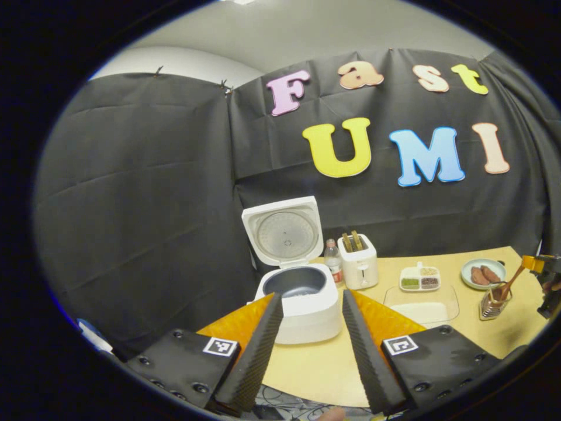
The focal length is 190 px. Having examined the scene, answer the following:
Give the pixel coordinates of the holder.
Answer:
(492,305)

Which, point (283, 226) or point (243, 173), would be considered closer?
point (283, 226)

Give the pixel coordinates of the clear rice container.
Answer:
(424, 305)

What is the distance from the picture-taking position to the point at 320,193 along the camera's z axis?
997 mm

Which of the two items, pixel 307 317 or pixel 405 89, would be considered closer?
pixel 307 317

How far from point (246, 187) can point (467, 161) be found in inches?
51.65

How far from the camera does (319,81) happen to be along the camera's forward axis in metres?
0.849

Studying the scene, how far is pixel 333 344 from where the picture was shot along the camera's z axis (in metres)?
0.390

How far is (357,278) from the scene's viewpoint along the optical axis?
612 millimetres

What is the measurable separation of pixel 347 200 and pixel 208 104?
1.207 metres

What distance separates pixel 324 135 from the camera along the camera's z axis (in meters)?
0.899

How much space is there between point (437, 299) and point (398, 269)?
274 mm

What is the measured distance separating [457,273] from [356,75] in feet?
4.056

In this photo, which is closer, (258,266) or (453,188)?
(453,188)

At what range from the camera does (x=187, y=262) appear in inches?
34.06

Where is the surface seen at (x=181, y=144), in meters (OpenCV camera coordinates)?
(-0.593, -0.425, 0.916)

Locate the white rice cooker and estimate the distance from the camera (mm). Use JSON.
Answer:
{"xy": [300, 299], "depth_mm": 433}

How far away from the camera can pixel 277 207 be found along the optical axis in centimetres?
60.4

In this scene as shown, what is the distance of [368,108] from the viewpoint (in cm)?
74.5

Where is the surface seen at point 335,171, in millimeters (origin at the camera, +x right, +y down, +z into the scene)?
(281, -233, 925)
